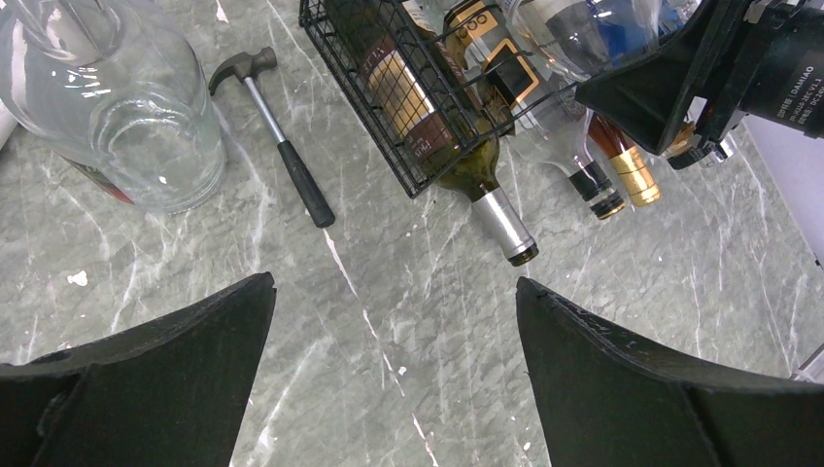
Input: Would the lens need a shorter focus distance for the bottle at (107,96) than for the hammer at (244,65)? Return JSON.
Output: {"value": "yes"}
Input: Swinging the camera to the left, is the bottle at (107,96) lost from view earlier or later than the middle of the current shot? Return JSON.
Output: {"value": "later"}
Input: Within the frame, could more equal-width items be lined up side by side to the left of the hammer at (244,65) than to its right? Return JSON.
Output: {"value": "no"}
